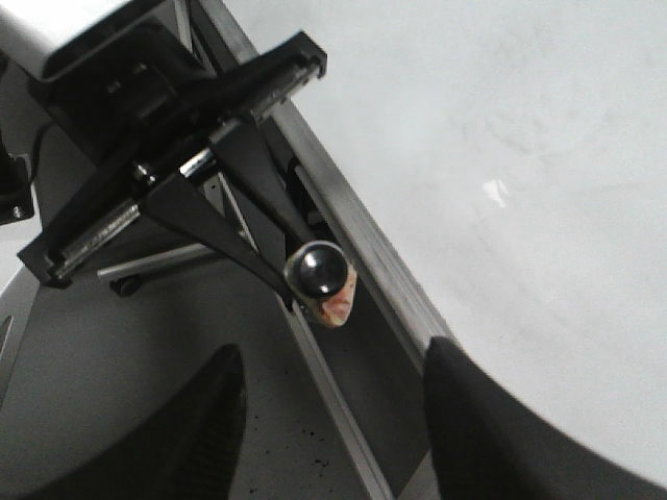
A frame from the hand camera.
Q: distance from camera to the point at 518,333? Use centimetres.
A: Around 24.4 centimetres.
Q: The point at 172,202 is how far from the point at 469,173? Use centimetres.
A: Around 15.7 centimetres.
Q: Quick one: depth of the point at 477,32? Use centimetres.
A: Around 29.2 centimetres.
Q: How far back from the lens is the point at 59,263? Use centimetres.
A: Around 20.7 centimetres.
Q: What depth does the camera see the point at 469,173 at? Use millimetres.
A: Around 276 millimetres.
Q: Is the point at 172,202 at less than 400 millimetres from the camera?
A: Yes.
